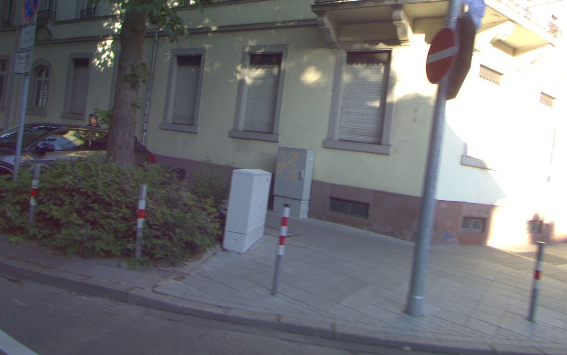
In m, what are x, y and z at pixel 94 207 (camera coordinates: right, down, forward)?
(-2.33, 0.35, 5.21)

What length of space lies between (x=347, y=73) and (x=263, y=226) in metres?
4.05

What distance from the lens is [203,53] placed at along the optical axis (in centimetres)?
1125

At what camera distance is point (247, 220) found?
5.85m

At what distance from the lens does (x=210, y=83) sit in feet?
36.2

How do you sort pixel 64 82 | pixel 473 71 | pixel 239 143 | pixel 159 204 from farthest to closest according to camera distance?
pixel 64 82
pixel 239 143
pixel 159 204
pixel 473 71

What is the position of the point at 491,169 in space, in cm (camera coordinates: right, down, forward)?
(453, -16, 877)

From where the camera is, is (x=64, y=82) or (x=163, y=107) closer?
(x=163, y=107)

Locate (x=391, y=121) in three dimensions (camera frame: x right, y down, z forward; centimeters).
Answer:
(219, -108, 821)

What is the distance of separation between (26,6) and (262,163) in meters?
5.54

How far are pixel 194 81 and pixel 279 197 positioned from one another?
454cm

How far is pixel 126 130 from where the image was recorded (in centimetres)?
604

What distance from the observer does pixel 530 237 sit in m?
10.1

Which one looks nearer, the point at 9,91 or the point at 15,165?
the point at 15,165

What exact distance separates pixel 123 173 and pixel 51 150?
235 cm

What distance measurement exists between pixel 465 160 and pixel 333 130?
2.78 metres

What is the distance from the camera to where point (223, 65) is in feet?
35.5

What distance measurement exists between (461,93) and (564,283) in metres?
4.34

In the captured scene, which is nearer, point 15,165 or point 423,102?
point 15,165

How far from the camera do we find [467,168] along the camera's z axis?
27.3 feet

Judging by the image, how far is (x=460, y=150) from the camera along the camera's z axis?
816cm

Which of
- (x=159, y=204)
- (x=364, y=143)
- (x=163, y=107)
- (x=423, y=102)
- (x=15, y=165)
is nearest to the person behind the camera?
(x=159, y=204)

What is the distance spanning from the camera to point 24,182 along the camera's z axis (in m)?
5.66
